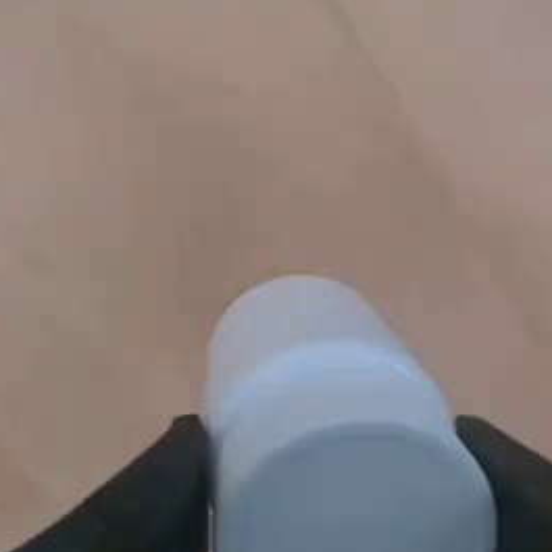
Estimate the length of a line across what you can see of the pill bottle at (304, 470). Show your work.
Actual span ~ 3.2 cm
Endpoints: (213, 476), (473, 459)
Apparent span = sqrt((473 - 213)**2 + (476 - 459)**2) = 261 px
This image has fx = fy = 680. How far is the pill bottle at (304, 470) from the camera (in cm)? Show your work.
Depth = focal length * actual span / apparent span = 680 * 3.2 / 261 = 8.3 cm
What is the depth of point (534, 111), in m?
0.193
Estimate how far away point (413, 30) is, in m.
0.185
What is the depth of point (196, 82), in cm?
18.5
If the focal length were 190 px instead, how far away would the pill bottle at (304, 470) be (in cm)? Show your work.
Depth = focal length * actual span / apparent span = 190 * 3.2 / 261 = 2.3 cm
